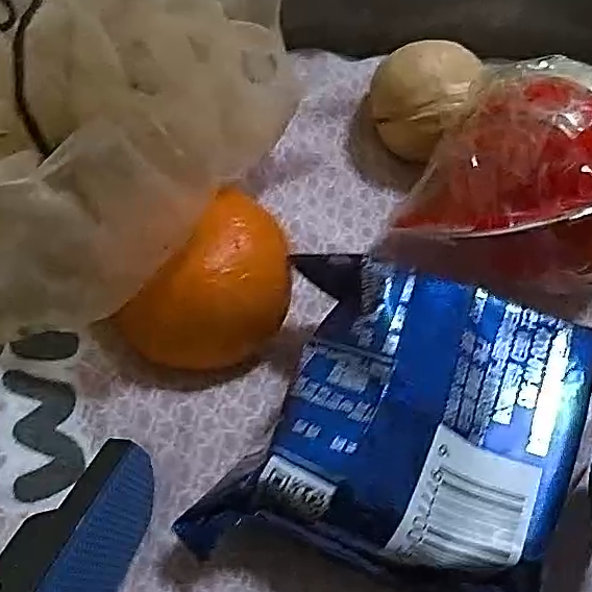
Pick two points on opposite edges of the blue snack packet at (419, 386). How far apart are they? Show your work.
Real span: about 5.1 cm
Edge pixels: (361, 570), (453, 280)
Span in pixels = sqrt((453 - 361)^2 + (570 - 280)^2) = 304 px
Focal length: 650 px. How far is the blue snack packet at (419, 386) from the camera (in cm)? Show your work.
Distance = focal length * real span / span in pixels = 650 * 5.1 / 304 = 10.9 cm
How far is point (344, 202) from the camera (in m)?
0.160
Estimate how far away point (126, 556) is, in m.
0.095
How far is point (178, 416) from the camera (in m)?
0.118
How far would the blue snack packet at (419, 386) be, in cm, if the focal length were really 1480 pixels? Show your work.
Distance = focal length * real span / span in pixels = 1480 * 5.1 / 304 = 24.8 cm
